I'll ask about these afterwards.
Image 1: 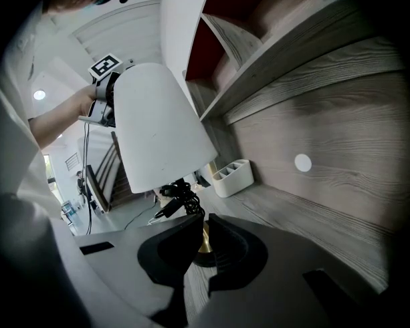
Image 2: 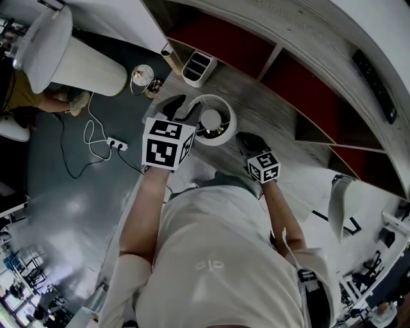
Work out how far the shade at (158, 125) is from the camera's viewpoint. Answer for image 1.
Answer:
10.5 cm.
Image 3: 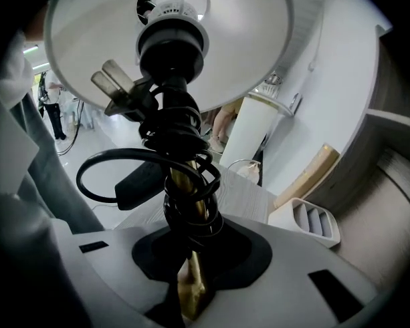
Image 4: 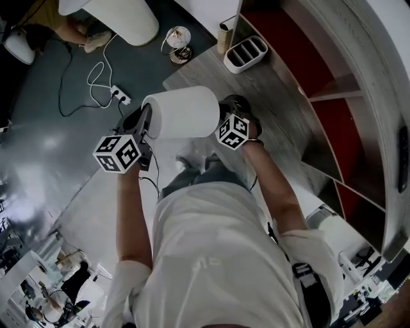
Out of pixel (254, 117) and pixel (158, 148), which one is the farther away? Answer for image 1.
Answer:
Pixel (254, 117).
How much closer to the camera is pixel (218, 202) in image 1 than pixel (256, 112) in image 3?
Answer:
24.4 cm.
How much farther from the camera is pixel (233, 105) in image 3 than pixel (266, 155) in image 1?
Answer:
72.0 cm.
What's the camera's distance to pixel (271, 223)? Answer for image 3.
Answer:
20.0 cm.
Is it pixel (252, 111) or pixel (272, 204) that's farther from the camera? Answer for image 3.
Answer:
Pixel (252, 111).
